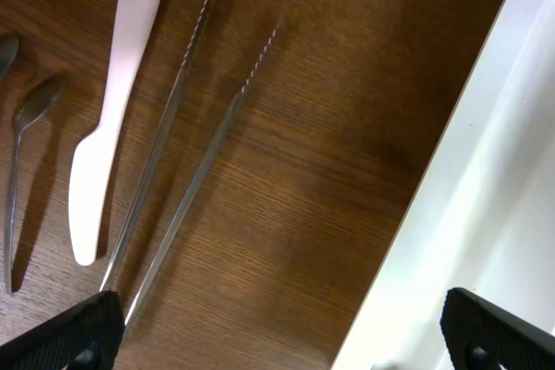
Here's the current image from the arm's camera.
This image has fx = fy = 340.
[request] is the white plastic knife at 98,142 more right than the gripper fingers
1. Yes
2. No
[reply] 2.
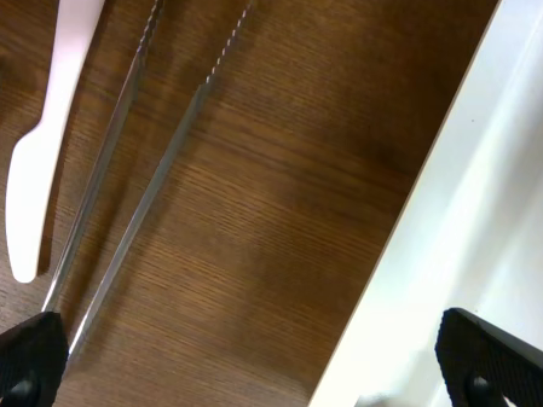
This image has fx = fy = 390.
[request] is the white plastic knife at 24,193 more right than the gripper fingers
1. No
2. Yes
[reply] 1.
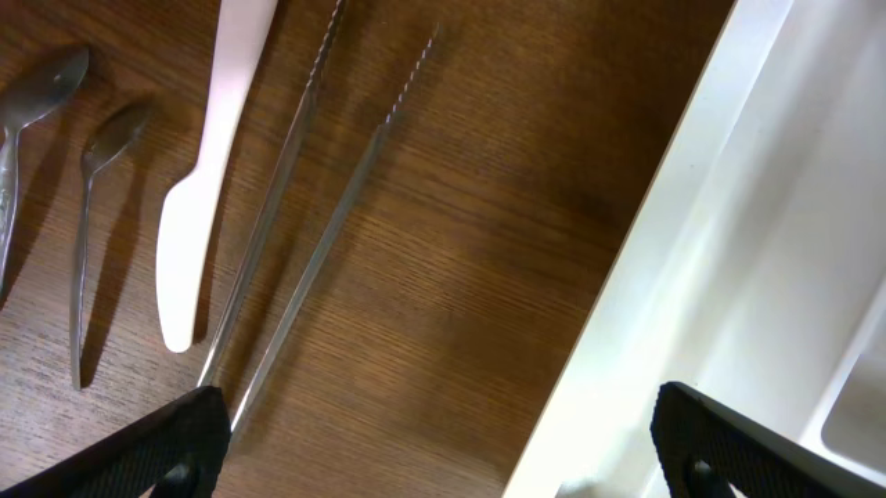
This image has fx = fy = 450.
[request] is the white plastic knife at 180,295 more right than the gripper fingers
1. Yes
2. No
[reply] 2.
